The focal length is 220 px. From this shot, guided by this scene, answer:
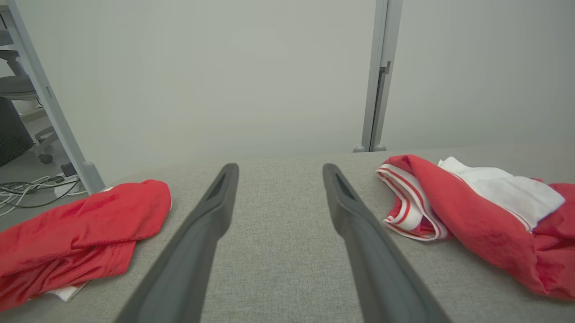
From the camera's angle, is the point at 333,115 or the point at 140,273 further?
the point at 333,115

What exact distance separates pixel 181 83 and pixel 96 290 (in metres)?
0.568

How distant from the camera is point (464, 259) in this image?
0.209 m

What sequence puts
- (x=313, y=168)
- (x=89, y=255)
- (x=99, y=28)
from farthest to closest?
(x=99, y=28), (x=313, y=168), (x=89, y=255)

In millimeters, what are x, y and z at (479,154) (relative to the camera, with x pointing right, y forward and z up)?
(362, 399, 2)

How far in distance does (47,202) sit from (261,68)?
116.9 centimetres

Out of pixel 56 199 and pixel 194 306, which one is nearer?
pixel 194 306

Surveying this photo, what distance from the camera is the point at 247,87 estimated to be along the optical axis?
25.42 inches

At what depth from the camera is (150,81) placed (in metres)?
0.638

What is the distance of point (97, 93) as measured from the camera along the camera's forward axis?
0.652 meters

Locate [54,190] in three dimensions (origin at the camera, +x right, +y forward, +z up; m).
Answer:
(-1.137, 1.019, -0.170)

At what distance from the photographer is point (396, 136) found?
2.372ft

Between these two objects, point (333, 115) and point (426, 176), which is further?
point (333, 115)

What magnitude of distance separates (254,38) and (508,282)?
655 mm

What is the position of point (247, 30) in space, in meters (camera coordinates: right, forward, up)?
(-0.105, 0.577, 0.335)

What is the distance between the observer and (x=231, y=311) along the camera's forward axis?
18.7cm

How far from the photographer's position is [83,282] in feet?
0.699

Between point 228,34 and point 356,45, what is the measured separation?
1.140 feet

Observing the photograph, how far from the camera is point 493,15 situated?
21.60 inches

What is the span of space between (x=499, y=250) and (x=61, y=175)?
1665 mm

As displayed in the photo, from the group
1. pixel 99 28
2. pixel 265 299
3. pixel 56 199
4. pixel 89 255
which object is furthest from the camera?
pixel 56 199

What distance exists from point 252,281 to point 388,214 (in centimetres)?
17.3

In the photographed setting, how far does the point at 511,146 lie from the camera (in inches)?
16.70
